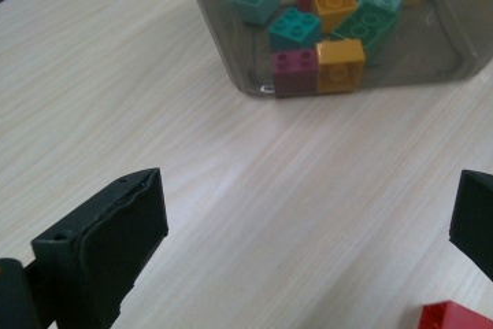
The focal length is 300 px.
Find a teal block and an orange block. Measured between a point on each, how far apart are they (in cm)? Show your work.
Teal block: pixel (296, 29), depth ≈ 17.2 cm
Orange block: pixel (340, 54), depth ≈ 19.2 cm
Difference across the image ≈ 3.0 cm
Depth difference = 19.2 − 17.2 = 2.0 cm
Total distance = √(difference across the image² + depth difference²) = √(3.0² + 2.0²) = 3.6 cm
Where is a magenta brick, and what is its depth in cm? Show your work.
Pixel: (296, 66)
Edges: (273, 75), (317, 70)
Span in the image = √((317 − 273)² + (75 − 70)²) = 44 px
Actual span ≈ 3.0 cm
Distance from the camera = focal length × actual span / span in the image = 300 × 3.0 / 44 = 20.5 cm
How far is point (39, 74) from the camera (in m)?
0.273
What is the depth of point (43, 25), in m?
0.310
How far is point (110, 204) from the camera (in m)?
0.069
